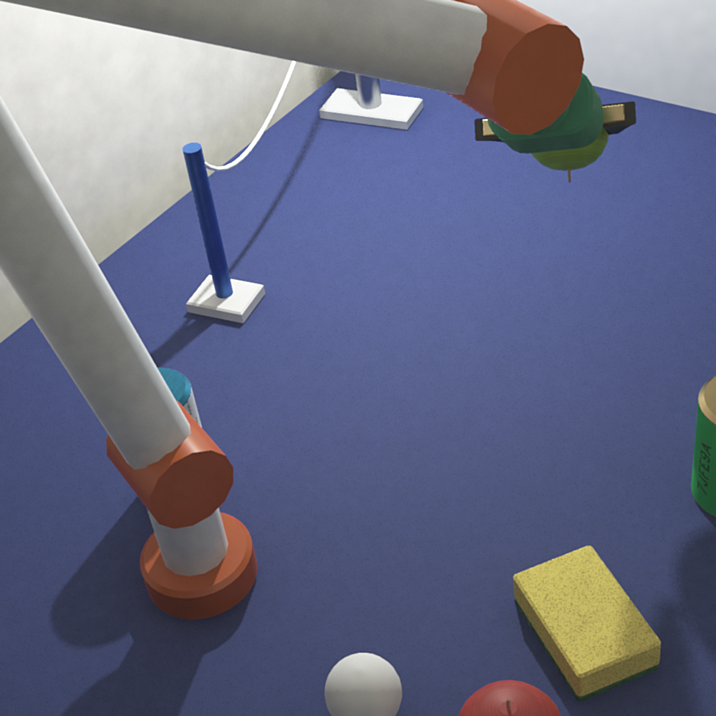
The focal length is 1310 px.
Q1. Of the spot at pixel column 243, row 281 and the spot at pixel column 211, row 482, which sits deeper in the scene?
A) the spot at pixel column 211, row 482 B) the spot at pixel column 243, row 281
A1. B

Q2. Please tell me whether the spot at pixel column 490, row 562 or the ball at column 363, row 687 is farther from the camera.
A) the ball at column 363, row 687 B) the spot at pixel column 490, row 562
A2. B

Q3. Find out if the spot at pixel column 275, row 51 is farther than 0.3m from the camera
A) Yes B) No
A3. A

